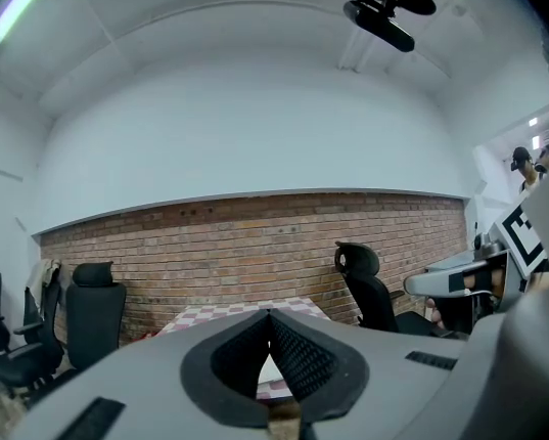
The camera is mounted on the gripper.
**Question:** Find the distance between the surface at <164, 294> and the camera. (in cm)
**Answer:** 83.3 cm

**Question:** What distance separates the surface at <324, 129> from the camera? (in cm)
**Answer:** 100.7 cm

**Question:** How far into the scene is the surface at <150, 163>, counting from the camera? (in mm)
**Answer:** 828 mm

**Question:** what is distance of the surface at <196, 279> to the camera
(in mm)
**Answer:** 881 mm

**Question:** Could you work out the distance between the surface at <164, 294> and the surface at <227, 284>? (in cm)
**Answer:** 46.4 cm

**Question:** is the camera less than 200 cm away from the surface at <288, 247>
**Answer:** yep

